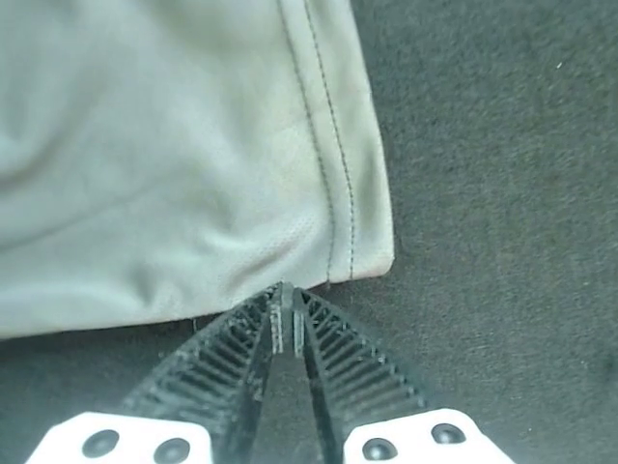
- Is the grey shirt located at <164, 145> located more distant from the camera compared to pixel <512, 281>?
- nope
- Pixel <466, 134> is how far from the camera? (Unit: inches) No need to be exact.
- I'd estimate 6 inches.
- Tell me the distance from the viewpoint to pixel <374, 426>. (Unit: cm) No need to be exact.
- 8 centimetres.
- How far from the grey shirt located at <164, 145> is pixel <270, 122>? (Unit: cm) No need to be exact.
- I'd say 3 centimetres.
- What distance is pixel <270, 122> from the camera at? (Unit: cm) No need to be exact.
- 14 centimetres.
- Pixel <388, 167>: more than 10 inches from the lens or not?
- nope
